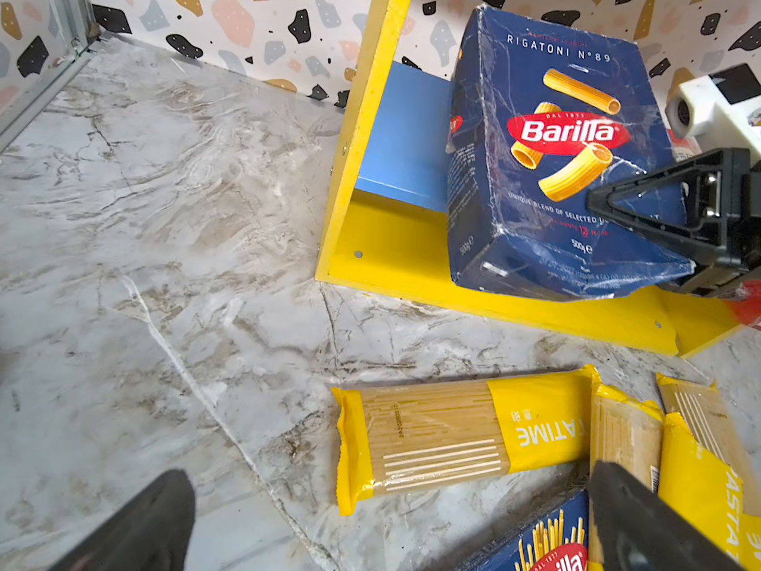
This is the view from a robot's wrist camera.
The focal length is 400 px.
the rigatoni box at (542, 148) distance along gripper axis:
226 mm
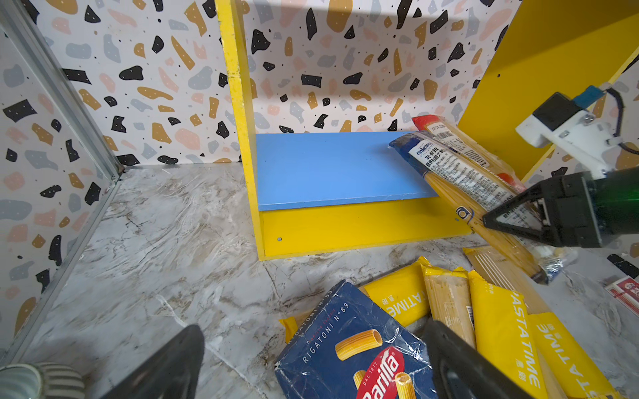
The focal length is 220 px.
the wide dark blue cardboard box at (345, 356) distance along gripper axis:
104 mm
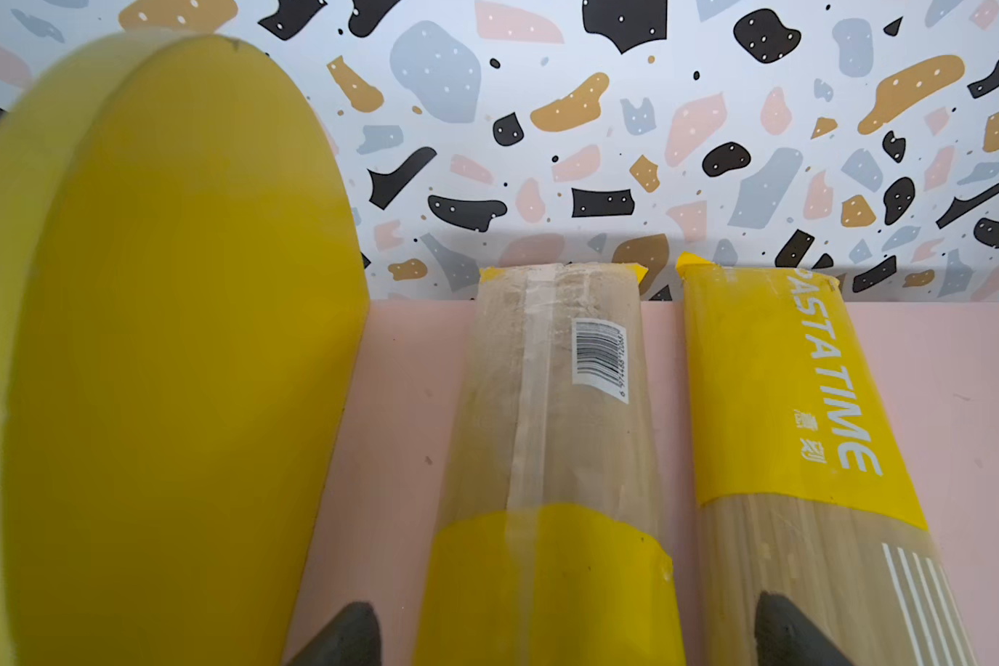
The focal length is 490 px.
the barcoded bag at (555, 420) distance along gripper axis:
80 mm
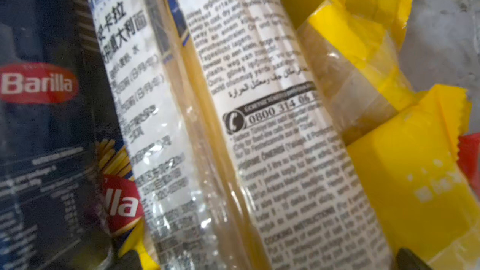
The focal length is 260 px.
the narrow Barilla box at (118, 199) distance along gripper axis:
53 mm
